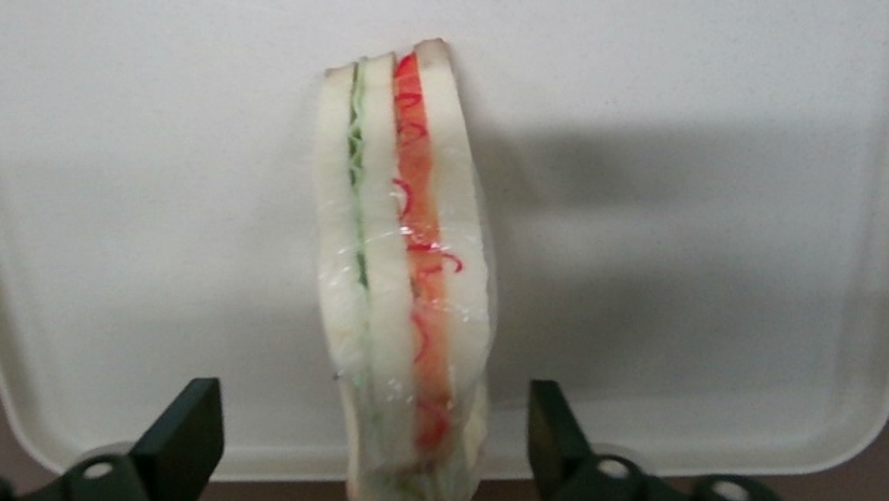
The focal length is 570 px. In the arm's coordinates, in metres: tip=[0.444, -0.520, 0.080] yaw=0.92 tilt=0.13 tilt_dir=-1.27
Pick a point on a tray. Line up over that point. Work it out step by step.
Tray: at (664, 21)
Where the gripper would land: (379, 392)
Offset right in the image: about 0.093 m
Offset up in the image: about 0.104 m
Image right, in the arm's axes = (cos(yaw), sin(yaw)) = (cos(0.92), sin(0.92)) = (0.606, 0.796)
Image up, in the arm's axes = (-sin(yaw), cos(yaw)) = (-0.796, 0.606)
Move = offset right * image right + offset up * image up = 0.093 * (0.606, 0.796) + 0.104 * (-0.796, 0.606) = (-0.026, 0.137) m
Goal = tip + move = (0.444, -0.520) + (-0.026, 0.137) = (0.418, -0.383) m
Distance to move = sqrt((-0.026)^2 + 0.137^2) = 0.139 m
Already lined up (within 0.02 m)? 0.139 >= 0.02, so no
